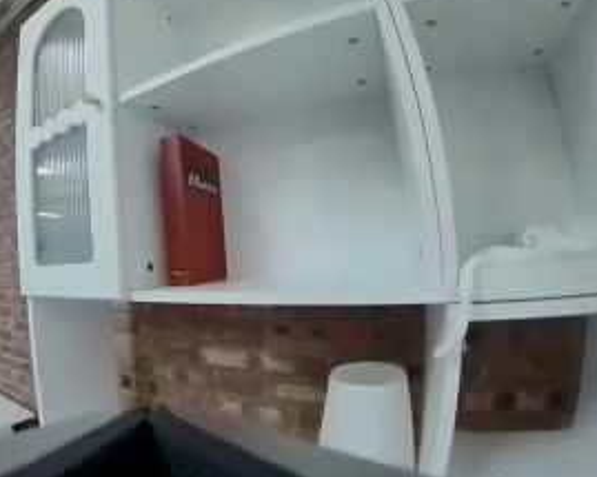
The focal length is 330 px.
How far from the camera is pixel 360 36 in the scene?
0.42 meters

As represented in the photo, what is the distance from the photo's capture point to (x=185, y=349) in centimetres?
75.9

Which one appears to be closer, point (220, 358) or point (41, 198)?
point (41, 198)

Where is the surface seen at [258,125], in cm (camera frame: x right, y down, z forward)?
(-6.9, -22.1, 64.9)

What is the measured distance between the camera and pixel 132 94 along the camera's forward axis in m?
0.45

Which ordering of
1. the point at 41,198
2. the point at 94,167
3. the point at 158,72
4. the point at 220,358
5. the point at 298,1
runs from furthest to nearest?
the point at 220,358
the point at 298,1
the point at 158,72
the point at 41,198
the point at 94,167

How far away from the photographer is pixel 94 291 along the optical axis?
439 mm

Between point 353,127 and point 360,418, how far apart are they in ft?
1.50

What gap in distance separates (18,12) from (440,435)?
1.96 m

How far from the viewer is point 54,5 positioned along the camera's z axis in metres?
0.48

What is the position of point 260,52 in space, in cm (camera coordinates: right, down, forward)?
(-3.5, -24.2, 41.5)

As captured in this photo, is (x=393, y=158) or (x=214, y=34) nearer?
(x=393, y=158)

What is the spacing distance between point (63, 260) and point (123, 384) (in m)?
0.52

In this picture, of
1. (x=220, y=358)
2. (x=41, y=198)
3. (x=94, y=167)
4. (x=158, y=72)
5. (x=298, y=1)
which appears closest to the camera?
(x=94, y=167)

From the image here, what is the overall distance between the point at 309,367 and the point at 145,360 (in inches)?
17.12

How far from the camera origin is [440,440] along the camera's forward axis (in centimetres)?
34.5

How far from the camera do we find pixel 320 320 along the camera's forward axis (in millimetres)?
682

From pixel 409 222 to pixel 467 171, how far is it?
0.13 meters

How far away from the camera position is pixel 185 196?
51.6cm

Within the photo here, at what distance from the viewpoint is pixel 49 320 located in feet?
1.79

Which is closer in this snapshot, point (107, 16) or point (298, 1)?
point (107, 16)

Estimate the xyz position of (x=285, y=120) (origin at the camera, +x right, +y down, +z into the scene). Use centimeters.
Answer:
(-1.7, -22.0, 63.5)

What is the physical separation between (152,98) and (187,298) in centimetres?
31.7
